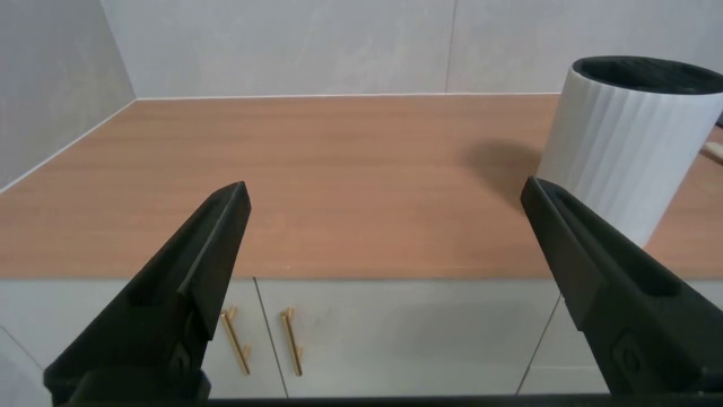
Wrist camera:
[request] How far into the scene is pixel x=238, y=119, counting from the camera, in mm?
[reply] 746 millimetres.
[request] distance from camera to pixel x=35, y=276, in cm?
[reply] 41.5 centimetres.
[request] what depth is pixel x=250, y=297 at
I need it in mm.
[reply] 443 millimetres.
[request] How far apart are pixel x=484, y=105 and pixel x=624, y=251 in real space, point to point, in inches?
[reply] 30.3 inches.
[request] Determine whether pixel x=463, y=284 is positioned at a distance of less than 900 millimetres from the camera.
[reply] Yes.
